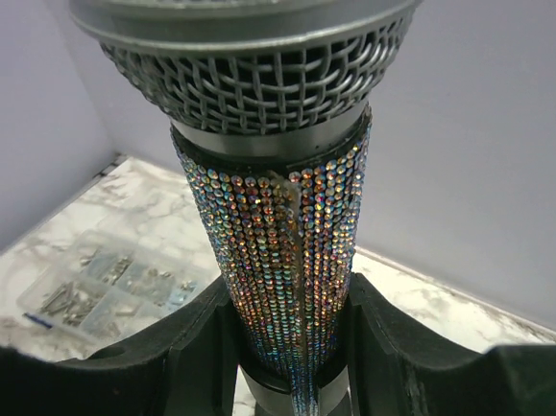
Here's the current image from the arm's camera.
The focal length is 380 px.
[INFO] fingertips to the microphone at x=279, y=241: 72 mm
